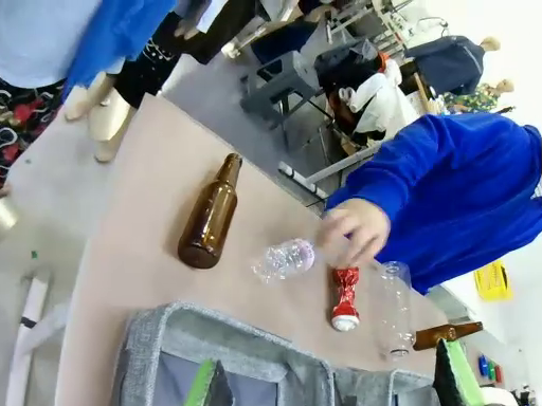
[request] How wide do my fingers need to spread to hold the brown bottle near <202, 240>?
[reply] 2.1 inches
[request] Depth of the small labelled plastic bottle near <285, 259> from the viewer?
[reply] 22.9 inches
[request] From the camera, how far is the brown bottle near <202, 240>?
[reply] 17.6 inches
